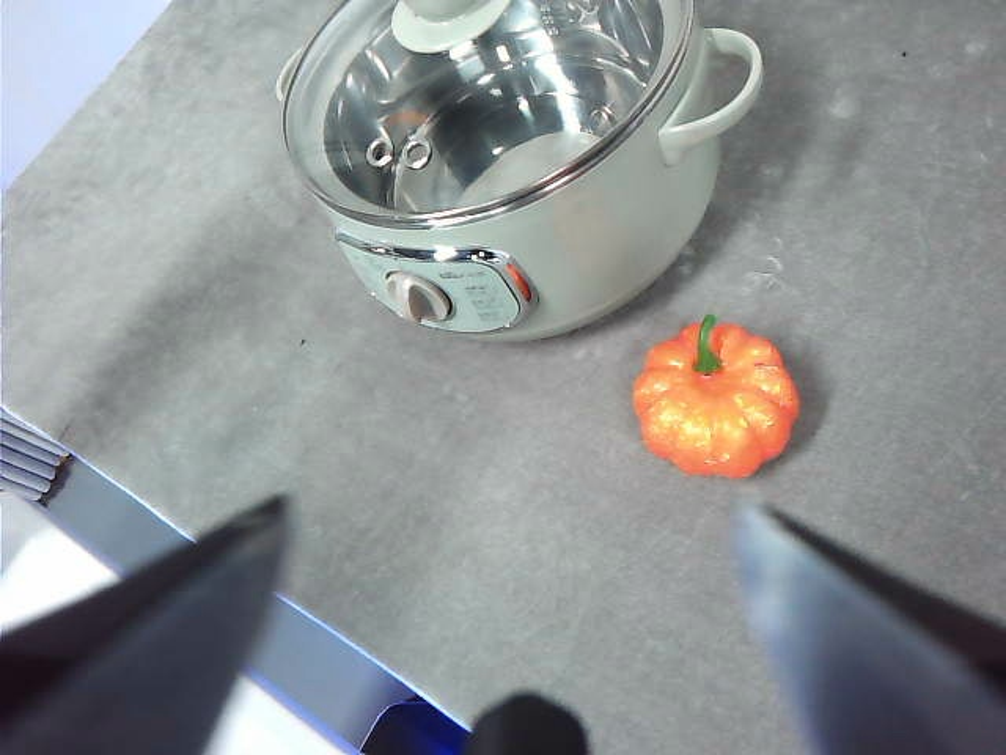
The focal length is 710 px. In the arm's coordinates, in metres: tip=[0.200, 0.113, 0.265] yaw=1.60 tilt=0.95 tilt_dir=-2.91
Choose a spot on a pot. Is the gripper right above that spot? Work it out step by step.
Pot: at (565, 235)
Going straight down, the gripper lands at: (656, 699)
Gap right in the picture ≈ -0.014 m
Gap up in the picture ≈ 0.202 m
Picture right, in the arm's axes = (cos(yaw), sin(yaw)) = (cos(1.60), sin(1.60)) = (-0.029, 1.000)
Picture up, in the arm's axes = (-sin(yaw), cos(yaw)) = (-1.000, -0.029)
Move = gap right · picture right + gap up · picture up = -0.014 · (-0.029, 1.000) + 0.202 · (-1.000, -0.029) = (-0.202, -0.020) m
New position = tip + move = (0.200, 0.113) + (-0.202, -0.020) = (-0.002, 0.093) m
Length of the move = √((-0.202)² + (-0.020)²) = 0.203 m
Lined up (within 0.02 m)? 0.203 ≥ 0.02, so no
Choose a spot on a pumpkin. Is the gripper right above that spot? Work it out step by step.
Pumpkin: at (717, 400)
Going straight down, the gripper lands at: (656, 699)
Gap right in the picture ≈ 0.049 m
Gap up in the picture ≈ 0.128 m
Picture right, in the arm's axes = (cos(yaw), sin(yaw)) = (cos(1.60), sin(1.60)) = (-0.029, 1.000)
Picture up, in the arm's axes = (-sin(yaw), cos(yaw)) = (-1.000, -0.029)
Move = gap right · picture right + gap up · picture up = 0.049 · (-0.029, 1.000) + 0.128 · (-1.000, -0.029) = (-0.129, 0.045) m
New position = tip + move = (0.200, 0.113) + (-0.129, 0.045) = (0.071, 0.158) m
Length of the move = √((-0.129)² + 0.045²) = 0.137 m
Lined up (within 0.02 m)? 0.137 ≥ 0.02, so no
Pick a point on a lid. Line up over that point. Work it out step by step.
Lid: at (486, 93)
Going straight down, the gripper lands at: (656, 699)
Gap right in the picture ≈ -0.076 m
Gap up in the picture ≈ 0.391 m
Picture right, in the arm's axes = (cos(yaw), sin(yaw)) = (cos(1.60), sin(1.60)) = (-0.029, 1.000)
Picture up, in the arm's axes = (-sin(yaw), cos(yaw)) = (-1.000, -0.029)
Move = gap right · picture right + gap up · picture up = -0.076 · (-0.029, 1.000) + 0.391 · (-1.000, -0.029) = (-0.389, -0.087) m
New position = tip + move = (0.200, 0.113) + (-0.389, -0.087) = (-0.189, 0.026) m
Length of the move = √((-0.389)² + (-0.087)²) = 0.399 m
Lined up to begin with (within 0.02 m)? 0.399 ≥ 0.02, so no
